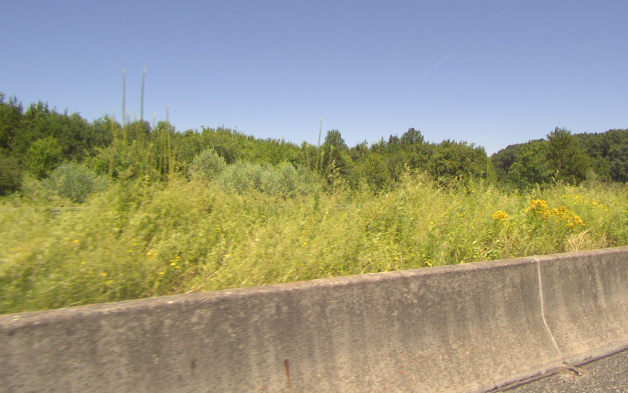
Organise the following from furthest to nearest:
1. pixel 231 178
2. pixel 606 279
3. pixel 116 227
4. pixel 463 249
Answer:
pixel 231 178
pixel 606 279
pixel 463 249
pixel 116 227

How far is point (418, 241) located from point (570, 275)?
139 cm

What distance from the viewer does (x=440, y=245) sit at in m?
3.87

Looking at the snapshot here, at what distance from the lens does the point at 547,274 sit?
3653 mm

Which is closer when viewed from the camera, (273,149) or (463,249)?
(463,249)

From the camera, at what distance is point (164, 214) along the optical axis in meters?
3.45

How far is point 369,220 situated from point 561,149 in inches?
2900

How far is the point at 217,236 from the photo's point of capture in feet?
11.8

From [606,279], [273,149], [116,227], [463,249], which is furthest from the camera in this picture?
[273,149]

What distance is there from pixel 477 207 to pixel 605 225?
4.66 ft

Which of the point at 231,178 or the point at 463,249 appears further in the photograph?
the point at 231,178

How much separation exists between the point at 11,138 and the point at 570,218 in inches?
2334

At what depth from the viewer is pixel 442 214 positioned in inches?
176

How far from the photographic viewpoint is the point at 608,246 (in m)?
4.19

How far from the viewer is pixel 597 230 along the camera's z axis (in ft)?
16.3

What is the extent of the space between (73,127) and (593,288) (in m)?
57.9

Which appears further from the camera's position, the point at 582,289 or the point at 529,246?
the point at 529,246

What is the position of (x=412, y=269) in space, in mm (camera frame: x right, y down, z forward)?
(692, 488, 3004)

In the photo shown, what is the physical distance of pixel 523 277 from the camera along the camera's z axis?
350cm

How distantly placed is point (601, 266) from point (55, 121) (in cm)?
5831

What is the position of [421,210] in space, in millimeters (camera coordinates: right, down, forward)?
(1097, 143, 4367)

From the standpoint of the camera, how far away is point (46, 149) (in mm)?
37911

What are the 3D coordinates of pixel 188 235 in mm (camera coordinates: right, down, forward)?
(-941, 278, 3333)
